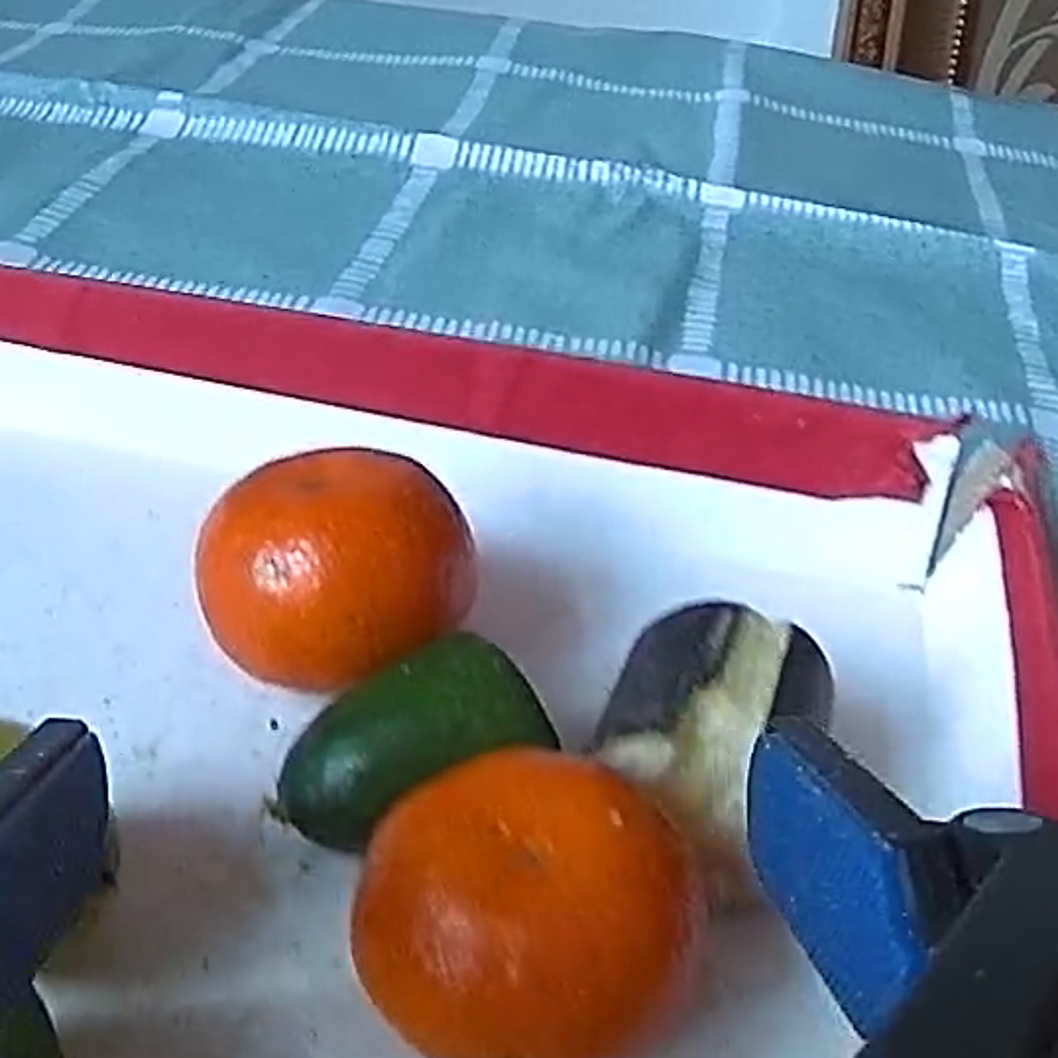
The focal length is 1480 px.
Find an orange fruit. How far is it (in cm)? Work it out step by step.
Pixel: (526, 919)
Endpoints: (361, 877), (693, 954)
Span in pixels = sqrt((693 - 361)**2 + (954 - 877)**2) = 341 px
Real span ~ 4.1 cm
Distance = focal length * real span / span in pixels = 1480 * 4.1 / 341 = 17.8 cm
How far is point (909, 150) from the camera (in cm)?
49.6
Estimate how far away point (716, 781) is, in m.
0.19
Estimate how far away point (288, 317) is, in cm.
28.3
